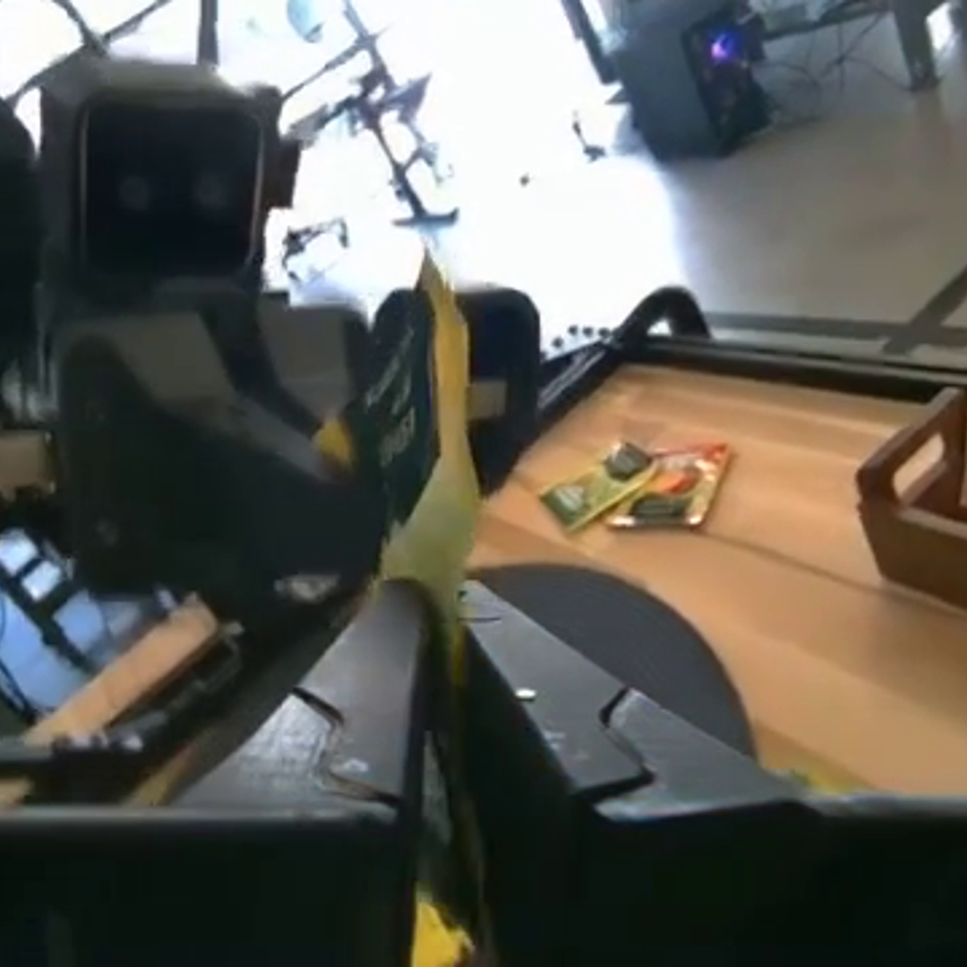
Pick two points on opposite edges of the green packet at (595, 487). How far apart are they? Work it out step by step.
Physical size: about 7.7 cm
Edges: (554, 515), (646, 454)
Size in the image = sqrt((646 - 554)^2 + (515 - 454)^2) = 110 px
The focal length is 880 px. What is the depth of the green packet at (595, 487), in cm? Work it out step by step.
Depth = focal length * physical size / size in the image = 880 * 7.7 / 110 = 61.6 cm
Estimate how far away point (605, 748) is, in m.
0.065
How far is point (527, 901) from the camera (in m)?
0.075
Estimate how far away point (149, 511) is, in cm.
17.6
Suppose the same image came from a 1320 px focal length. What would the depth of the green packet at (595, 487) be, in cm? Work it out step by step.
Depth = focal length * physical size / size in the image = 1320 * 7.7 / 110 = 92.4 cm
